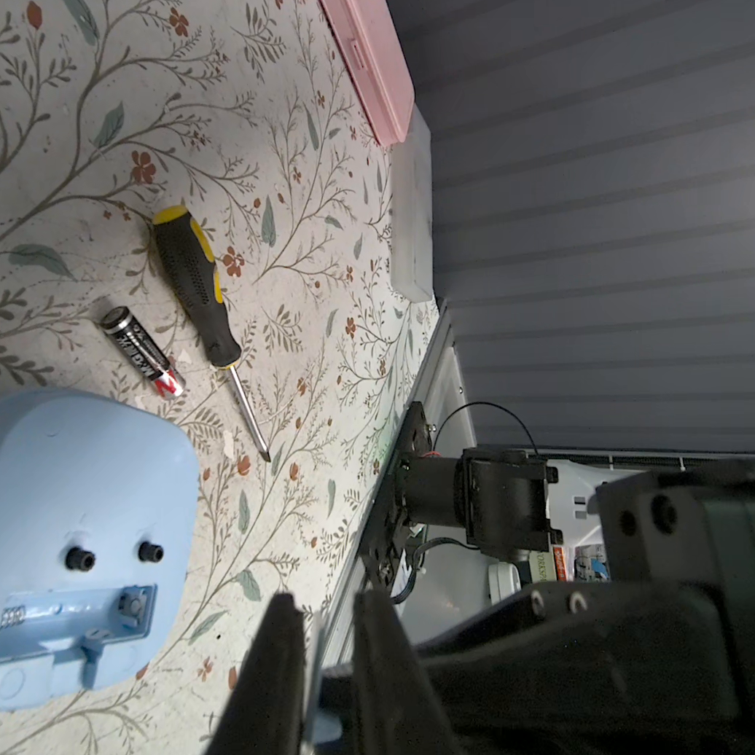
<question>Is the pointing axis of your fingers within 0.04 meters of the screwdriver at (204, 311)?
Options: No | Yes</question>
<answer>No</answer>
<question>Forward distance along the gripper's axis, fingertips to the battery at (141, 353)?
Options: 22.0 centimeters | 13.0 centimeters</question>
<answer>13.0 centimeters</answer>
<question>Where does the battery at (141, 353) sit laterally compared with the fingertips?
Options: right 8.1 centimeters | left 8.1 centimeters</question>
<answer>left 8.1 centimeters</answer>
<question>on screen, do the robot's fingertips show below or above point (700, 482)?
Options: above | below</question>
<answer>below</answer>
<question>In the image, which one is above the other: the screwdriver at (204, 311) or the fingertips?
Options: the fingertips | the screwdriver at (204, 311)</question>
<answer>the screwdriver at (204, 311)</answer>
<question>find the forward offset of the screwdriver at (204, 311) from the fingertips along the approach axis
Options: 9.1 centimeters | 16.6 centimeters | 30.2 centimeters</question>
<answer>16.6 centimeters</answer>
